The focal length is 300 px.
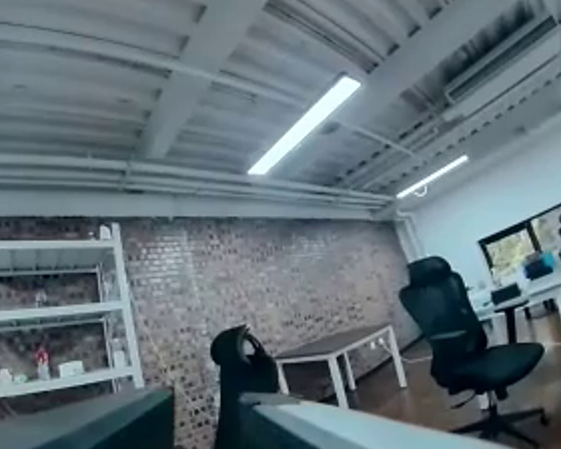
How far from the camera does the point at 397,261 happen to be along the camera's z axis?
223.66 inches

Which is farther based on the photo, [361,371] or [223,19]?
[361,371]

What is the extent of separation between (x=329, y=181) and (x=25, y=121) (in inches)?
160.79

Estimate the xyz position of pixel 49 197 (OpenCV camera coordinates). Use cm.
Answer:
(-197.5, -26.4, 212.8)

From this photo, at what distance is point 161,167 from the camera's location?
2402mm

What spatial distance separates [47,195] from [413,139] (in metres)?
4.181

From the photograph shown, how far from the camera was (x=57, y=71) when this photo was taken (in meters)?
1.563

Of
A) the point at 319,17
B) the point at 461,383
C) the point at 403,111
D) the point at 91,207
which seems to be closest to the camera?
the point at 461,383

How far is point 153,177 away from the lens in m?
2.475

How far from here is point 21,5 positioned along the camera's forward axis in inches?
42.42

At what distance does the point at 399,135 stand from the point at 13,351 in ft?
15.829

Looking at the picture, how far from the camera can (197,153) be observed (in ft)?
10.068

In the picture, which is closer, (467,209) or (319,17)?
(319,17)

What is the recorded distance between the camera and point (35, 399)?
4.726 feet

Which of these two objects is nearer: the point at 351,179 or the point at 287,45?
the point at 287,45

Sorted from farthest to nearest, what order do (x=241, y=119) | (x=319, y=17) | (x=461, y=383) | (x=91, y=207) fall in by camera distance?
(x=241, y=119)
(x=91, y=207)
(x=319, y=17)
(x=461, y=383)

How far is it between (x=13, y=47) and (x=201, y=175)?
180.6cm

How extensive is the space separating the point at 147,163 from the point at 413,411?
121.20 inches

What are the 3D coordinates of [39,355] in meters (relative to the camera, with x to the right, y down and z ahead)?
(-1.336, 0.753, 1.270)

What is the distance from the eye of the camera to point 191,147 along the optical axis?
293.8 centimetres

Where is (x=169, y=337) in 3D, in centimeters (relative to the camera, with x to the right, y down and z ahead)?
(-91.6, 96.9, 233.7)

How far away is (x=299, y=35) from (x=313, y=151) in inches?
58.92

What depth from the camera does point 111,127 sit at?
225.3 centimetres
